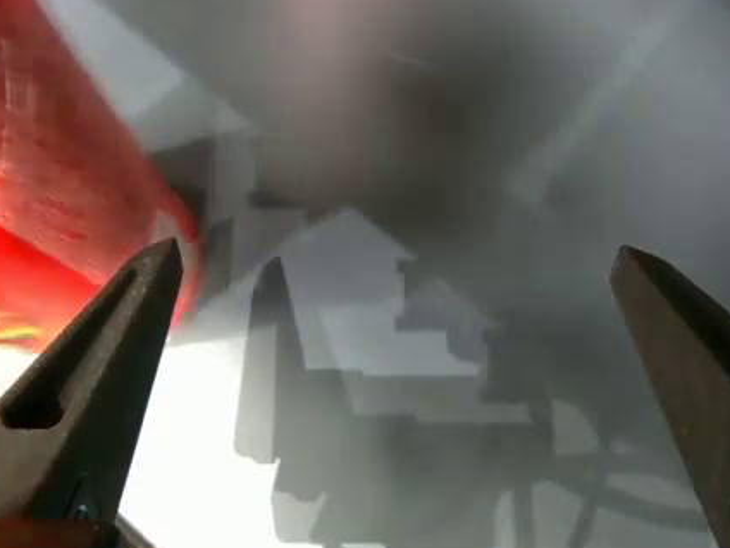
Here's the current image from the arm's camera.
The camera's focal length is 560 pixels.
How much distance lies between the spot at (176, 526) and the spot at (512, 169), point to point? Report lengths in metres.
Straight line: 0.170 metres.
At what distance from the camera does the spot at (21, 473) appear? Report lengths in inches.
Approximately 2.6 inches.
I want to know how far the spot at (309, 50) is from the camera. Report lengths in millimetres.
Roughly 225 millimetres from the viewpoint.
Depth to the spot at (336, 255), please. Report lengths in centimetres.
That's 20.0 centimetres.
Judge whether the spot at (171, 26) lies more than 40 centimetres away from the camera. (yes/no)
no
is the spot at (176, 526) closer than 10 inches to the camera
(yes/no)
yes
